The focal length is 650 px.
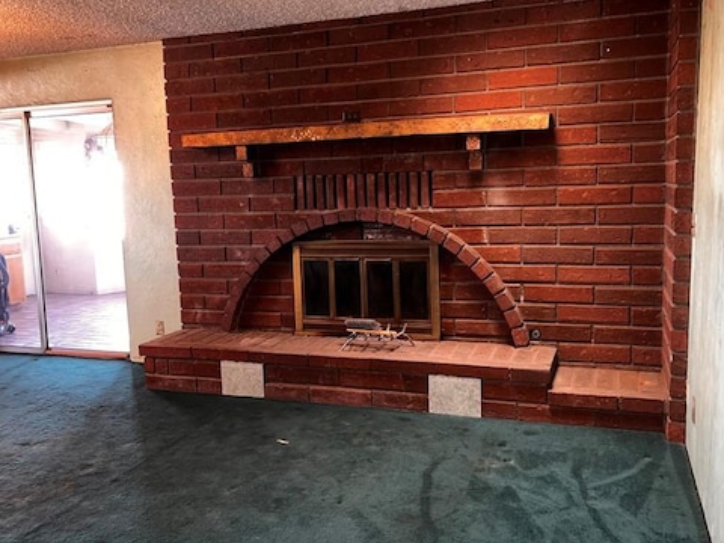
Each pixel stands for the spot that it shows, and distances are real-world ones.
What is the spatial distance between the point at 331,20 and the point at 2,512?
9.77 feet

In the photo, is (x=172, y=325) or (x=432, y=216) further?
(x=172, y=325)

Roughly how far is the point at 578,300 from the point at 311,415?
1567 mm

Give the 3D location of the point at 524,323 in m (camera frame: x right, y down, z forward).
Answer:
(0.90, 0.29, 3.64)

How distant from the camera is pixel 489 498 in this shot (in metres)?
2.57

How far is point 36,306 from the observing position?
16.3ft

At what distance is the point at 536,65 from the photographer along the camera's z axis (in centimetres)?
345

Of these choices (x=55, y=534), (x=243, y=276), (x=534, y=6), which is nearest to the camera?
(x=55, y=534)

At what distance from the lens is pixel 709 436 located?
2.29m

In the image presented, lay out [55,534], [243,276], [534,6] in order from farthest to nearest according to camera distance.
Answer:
[243,276], [534,6], [55,534]

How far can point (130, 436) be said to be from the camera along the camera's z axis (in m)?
3.30

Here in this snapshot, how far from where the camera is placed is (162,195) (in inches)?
173

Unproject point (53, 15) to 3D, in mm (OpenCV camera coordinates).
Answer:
(-1673, -1387, 3470)

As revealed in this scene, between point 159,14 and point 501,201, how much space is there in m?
2.14

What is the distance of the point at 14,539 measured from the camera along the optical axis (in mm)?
2380

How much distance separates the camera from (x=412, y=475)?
110 inches

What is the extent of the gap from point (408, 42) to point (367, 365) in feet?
5.95

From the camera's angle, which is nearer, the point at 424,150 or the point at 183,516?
the point at 183,516

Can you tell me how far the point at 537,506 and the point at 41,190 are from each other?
4.18 meters

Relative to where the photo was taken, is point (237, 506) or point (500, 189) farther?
point (500, 189)

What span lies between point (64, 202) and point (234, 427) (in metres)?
2.75

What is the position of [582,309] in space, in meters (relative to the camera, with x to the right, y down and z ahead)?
(1.19, 0.21, 3.54)

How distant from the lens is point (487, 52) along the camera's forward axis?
351cm
